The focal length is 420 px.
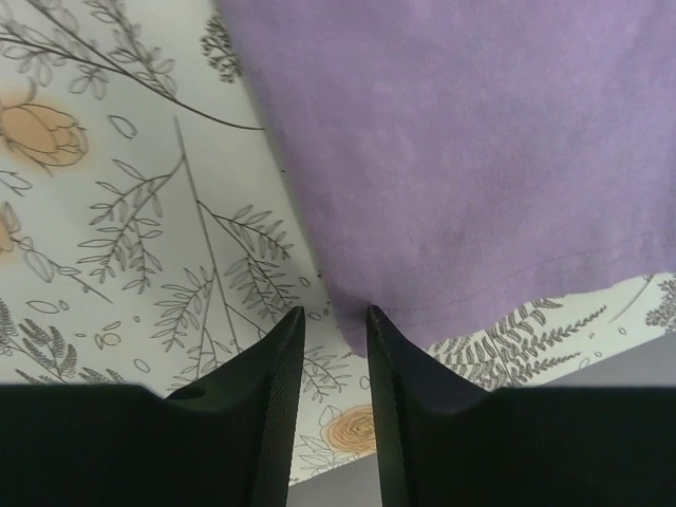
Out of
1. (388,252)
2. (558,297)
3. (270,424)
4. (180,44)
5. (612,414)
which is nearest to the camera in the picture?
(612,414)

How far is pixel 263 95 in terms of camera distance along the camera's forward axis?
10.6 cm

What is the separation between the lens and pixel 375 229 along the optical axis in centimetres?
13.5

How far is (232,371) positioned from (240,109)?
66 mm

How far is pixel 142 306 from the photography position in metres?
0.140

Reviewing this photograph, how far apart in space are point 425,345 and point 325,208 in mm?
79

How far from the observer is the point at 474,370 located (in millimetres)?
187

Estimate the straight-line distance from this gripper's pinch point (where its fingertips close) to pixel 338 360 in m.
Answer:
0.031

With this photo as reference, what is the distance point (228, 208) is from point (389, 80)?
0.189 feet

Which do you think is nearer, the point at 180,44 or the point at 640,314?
the point at 180,44

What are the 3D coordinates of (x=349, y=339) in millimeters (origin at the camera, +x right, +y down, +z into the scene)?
(4, 32, 163)

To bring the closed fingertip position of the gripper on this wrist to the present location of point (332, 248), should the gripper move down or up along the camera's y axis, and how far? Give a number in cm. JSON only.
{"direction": "up", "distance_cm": 2.2}

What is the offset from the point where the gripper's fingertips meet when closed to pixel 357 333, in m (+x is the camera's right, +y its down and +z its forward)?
(0.009, 0.010, 0.012)

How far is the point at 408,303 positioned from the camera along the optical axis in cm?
15.7

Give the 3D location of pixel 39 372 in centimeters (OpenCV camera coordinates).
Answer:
(-11.0, 4.2, 15.0)

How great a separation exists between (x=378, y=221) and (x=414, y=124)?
3.2cm

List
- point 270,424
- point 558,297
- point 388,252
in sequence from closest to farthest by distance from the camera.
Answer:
1. point 270,424
2. point 388,252
3. point 558,297

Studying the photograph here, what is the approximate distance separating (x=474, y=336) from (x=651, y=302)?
79 millimetres

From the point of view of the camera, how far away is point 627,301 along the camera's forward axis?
174 mm

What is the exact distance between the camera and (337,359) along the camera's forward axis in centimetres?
16.9

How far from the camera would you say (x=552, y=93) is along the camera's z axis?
0.116m

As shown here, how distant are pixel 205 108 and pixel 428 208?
72mm

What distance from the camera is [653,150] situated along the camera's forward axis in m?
0.132

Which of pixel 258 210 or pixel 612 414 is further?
pixel 258 210

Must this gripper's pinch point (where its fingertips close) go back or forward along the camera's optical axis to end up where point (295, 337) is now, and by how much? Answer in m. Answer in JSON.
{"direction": "back", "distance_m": 0.036}

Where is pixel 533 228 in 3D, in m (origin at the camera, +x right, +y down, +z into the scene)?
(0.068, -0.010, 0.143)

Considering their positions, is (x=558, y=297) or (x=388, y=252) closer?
(x=388, y=252)
